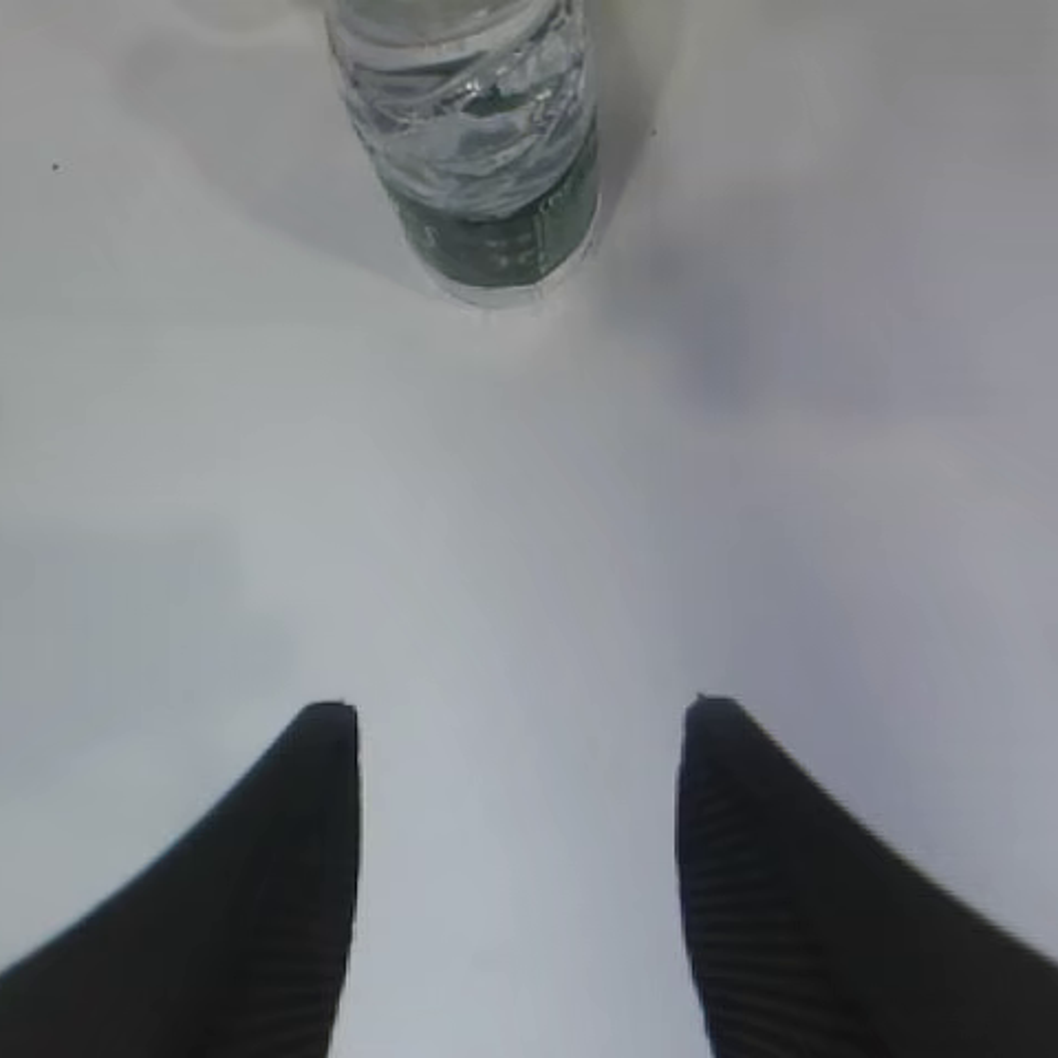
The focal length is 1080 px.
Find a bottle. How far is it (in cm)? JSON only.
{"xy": [468, 93], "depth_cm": 22.1}
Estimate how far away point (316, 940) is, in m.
0.097
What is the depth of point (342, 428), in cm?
34.3
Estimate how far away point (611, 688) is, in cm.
32.1
